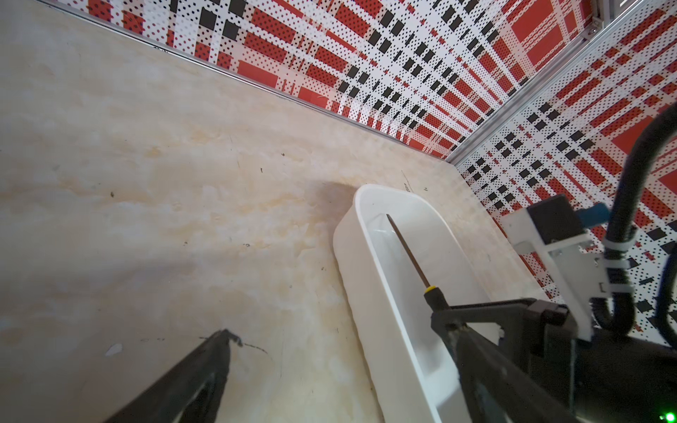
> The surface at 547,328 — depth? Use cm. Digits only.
15.9
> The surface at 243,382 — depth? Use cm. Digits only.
15.5
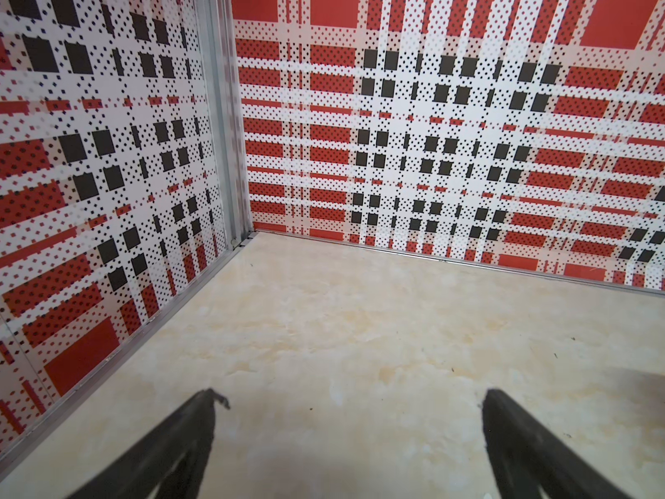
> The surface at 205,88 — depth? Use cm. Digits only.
41.6
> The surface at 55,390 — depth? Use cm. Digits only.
27.8
